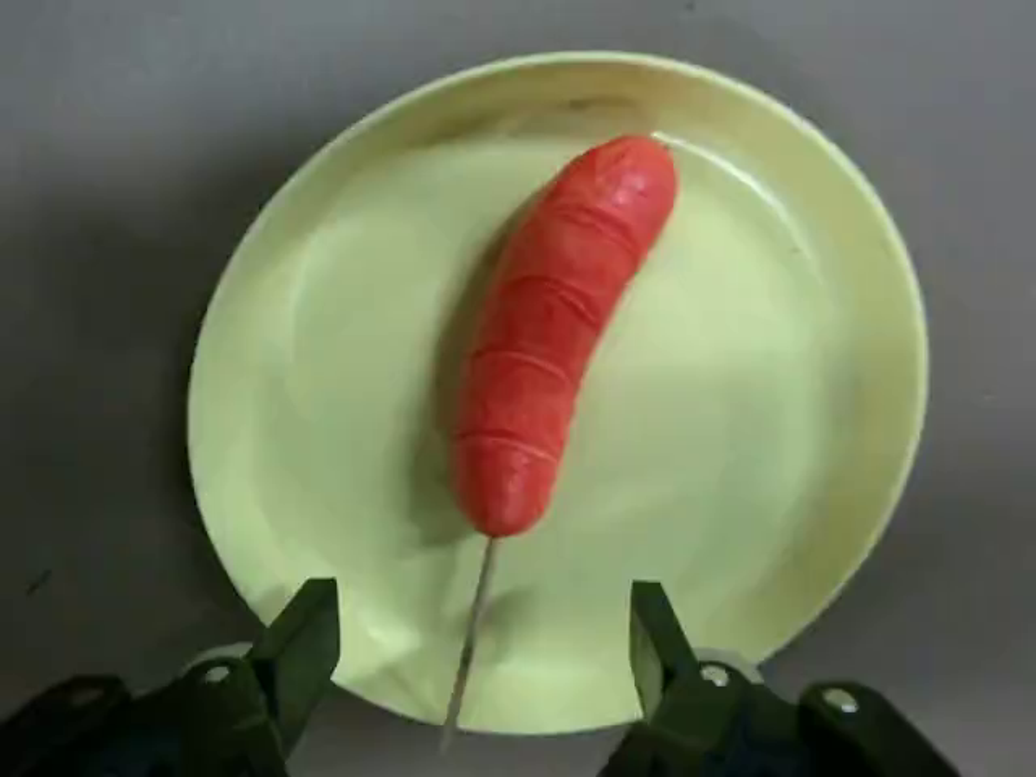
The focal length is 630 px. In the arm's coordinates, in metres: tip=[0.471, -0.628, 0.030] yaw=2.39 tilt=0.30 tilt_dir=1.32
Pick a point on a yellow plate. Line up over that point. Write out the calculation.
Yellow plate: pixel (747, 429)
Where the gripper would land: (480, 549)
Error right in the picture ≈ 0.079 m
Error up in the picture ≈ 0.027 m
Picture right, in the arm's axes = (cos(yaw), sin(yaw)) = (cos(2.39), sin(2.39)) = (-0.731, 0.683)
Picture up, in the arm's axes = (-sin(yaw), cos(yaw)) = (-0.683, -0.731)
Move = error right × picture right + error up × picture up = 0.079 × (-0.731, 0.683) + 0.027 × (-0.683, -0.731) = (-0.076, 0.034) m
New position = tip + move = (0.471, -0.628) + (-0.076, 0.034) = (0.395, -0.594) m
Length of the move = √((-0.076)² + 0.034²) = 0.083 m
Lined up before the move (within 0.02 m)? 0.083 ≥ 0.02, so no
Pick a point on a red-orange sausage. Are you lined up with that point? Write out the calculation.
Red-orange sausage: pixel (573, 254)
Where the gripper would land: (480, 549)
Error right in the picture ≈ 0.023 m
Error up in the picture ≈ 0.081 m
Picture right, in the arm's axes = (cos(yaw), sin(yaw)) = (cos(2.39), sin(2.39)) = (-0.731, 0.683)
Picture up, in the arm's axes = (-sin(yaw), cos(yaw)) = (-0.683, -0.731)
Move = error right × picture right + error up × picture up = 0.023 × (-0.731, 0.683) + 0.081 × (-0.683, -0.731) = (-0.072, -0.044) m
New position = tip + move = (0.471, -0.628) + (-0.072, -0.044) = (0.399, -0.672) m
Length of the move = √((-0.072)² + (-0.044)²) = 0.084 m
Lined up (within 0.02 m)? 0.084 ≥ 0.02, so no
